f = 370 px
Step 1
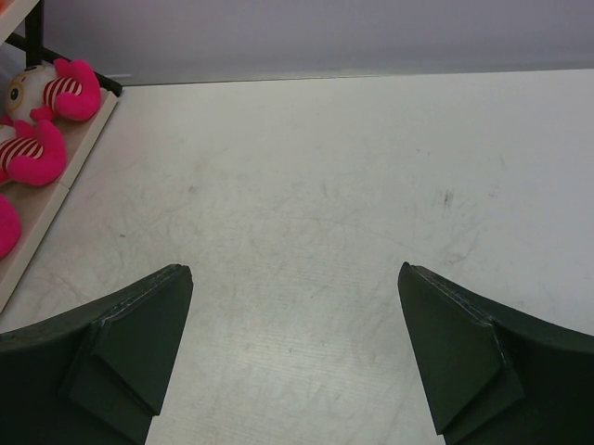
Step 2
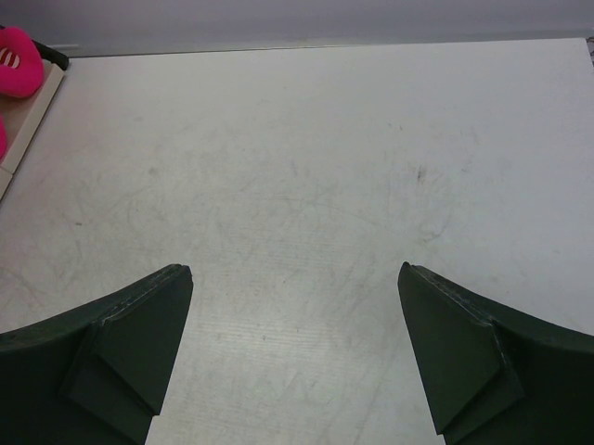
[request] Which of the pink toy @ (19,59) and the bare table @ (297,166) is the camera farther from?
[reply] the pink toy
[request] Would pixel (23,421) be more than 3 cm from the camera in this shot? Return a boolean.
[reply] true
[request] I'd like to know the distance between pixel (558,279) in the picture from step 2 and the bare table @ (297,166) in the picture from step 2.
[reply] 33.5 cm
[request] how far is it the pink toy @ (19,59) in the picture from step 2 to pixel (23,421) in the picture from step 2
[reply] 74.1 cm
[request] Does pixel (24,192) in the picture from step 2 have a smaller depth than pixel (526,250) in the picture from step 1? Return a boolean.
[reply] false
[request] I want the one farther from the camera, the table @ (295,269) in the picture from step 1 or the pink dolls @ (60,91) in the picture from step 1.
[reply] the pink dolls
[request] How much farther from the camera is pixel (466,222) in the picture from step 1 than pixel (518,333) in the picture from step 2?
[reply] 38.7 cm
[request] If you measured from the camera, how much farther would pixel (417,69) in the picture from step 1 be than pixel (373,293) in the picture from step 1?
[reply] 20.1 cm
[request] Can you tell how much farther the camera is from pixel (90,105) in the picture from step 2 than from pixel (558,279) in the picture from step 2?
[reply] 25.3 cm
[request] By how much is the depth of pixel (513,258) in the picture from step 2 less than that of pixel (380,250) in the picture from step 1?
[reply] 6.1 cm
